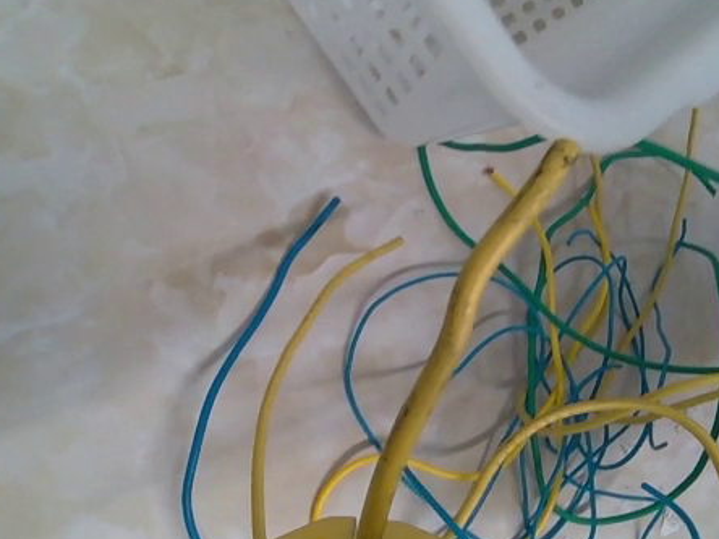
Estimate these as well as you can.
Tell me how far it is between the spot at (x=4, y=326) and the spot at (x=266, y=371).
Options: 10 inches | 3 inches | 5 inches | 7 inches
3 inches
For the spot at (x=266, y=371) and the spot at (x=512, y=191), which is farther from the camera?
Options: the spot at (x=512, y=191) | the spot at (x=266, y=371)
the spot at (x=512, y=191)
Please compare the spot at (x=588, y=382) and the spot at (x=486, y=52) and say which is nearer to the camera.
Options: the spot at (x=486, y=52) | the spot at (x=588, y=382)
the spot at (x=486, y=52)
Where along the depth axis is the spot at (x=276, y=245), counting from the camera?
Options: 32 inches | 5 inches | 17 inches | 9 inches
9 inches
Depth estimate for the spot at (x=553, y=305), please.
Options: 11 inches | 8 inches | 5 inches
11 inches
